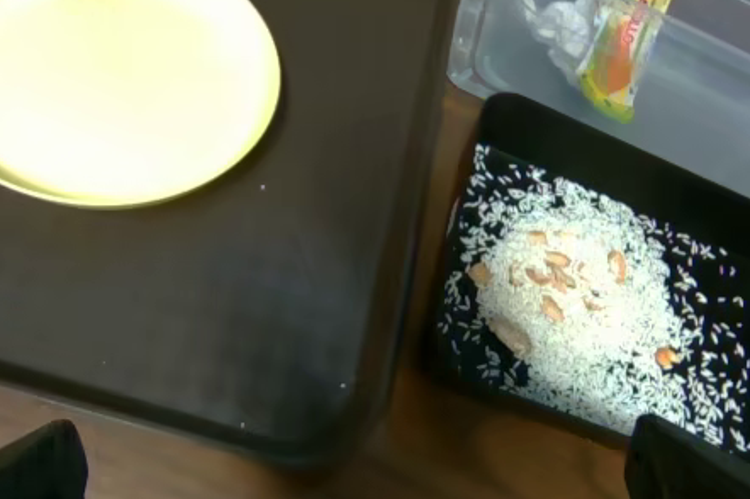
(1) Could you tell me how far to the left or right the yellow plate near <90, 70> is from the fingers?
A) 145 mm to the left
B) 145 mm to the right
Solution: A
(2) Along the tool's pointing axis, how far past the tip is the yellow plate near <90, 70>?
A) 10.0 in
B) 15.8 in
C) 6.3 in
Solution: A
